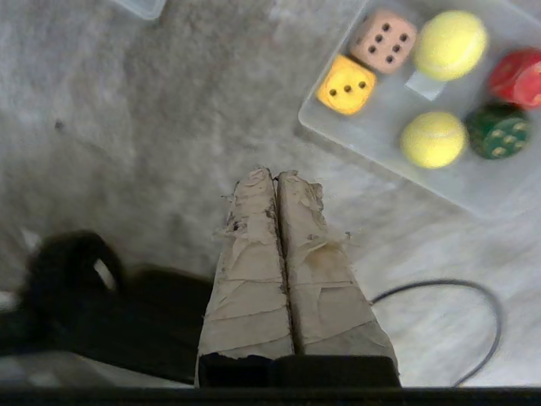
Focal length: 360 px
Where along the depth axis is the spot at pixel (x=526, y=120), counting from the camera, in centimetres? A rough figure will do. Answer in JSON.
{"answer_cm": 40}

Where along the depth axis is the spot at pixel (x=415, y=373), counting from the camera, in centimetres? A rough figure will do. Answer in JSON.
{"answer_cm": 67}

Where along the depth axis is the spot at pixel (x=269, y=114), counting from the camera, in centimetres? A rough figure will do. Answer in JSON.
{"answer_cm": 44}

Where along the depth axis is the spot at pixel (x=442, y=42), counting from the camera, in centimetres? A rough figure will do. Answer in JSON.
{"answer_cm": 36}

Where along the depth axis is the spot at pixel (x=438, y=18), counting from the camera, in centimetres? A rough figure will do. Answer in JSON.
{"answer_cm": 36}

